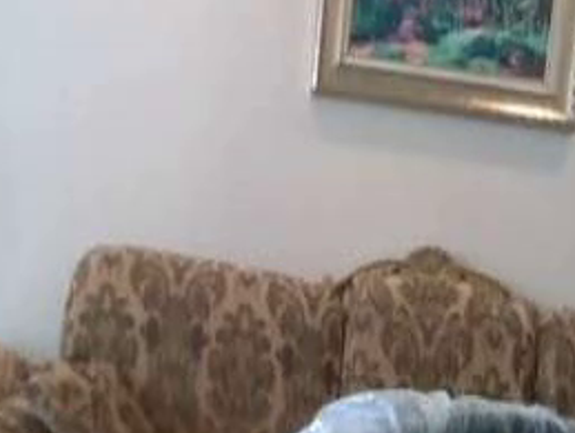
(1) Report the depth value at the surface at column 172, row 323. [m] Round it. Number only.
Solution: 1.92
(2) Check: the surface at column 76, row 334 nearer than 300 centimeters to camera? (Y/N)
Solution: Y
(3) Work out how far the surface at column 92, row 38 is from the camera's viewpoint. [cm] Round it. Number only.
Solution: 227
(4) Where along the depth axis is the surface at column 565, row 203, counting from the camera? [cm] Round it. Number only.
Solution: 230
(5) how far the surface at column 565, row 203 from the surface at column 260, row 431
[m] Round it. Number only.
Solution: 1.12
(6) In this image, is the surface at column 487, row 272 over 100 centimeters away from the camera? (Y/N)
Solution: Y
